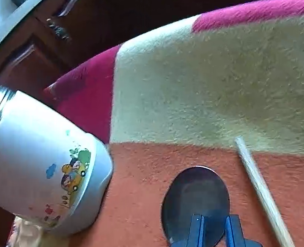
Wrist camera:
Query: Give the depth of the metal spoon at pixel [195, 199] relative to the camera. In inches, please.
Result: Estimated at 5.0 in.
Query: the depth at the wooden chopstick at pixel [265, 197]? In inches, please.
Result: Roughly 4.1 in.
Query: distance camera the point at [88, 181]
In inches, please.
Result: It's 7.4 in away.
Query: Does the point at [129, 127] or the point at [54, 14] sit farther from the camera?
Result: Looks like the point at [54, 14].
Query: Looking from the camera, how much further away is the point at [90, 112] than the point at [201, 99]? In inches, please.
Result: The gap is 4.3 in.
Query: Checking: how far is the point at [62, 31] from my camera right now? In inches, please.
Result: It's 31.7 in away.
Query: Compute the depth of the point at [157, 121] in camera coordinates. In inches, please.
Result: Roughly 7.4 in from the viewpoint.
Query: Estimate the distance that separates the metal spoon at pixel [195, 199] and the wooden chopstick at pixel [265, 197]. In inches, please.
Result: Just about 1.6 in.
